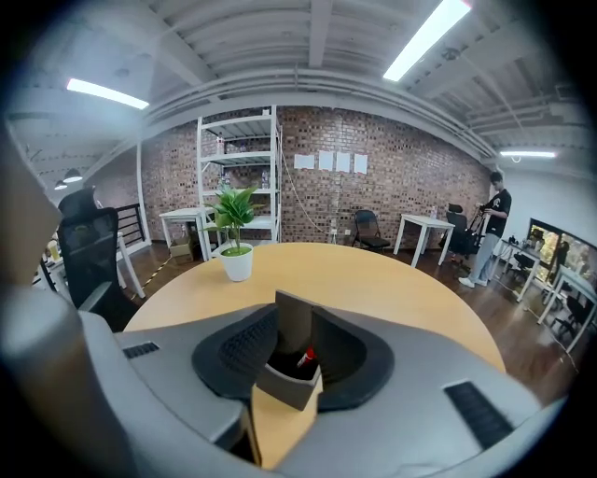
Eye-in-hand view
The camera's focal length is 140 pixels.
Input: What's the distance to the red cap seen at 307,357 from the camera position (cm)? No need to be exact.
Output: 13 cm or so.
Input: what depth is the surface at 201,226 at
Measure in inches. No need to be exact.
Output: The camera is 69 in from the surface at 201,226.
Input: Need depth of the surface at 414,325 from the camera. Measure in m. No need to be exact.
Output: Estimated at 0.24 m.
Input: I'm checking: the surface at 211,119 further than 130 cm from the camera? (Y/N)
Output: Y
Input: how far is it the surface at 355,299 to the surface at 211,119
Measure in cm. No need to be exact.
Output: About 296 cm apart.
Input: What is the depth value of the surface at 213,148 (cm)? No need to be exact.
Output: It's 186 cm away.
